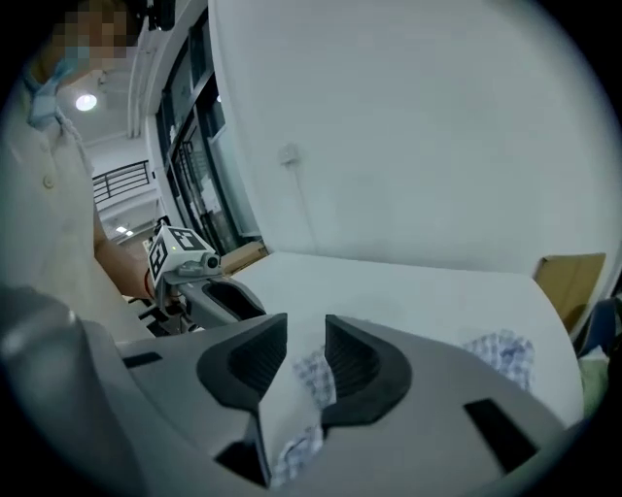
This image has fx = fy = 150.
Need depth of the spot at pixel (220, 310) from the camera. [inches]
6
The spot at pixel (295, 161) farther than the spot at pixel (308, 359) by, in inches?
15
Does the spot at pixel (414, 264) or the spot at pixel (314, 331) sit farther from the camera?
spot at pixel (414, 264)
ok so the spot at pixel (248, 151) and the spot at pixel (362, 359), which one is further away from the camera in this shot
spot at pixel (248, 151)
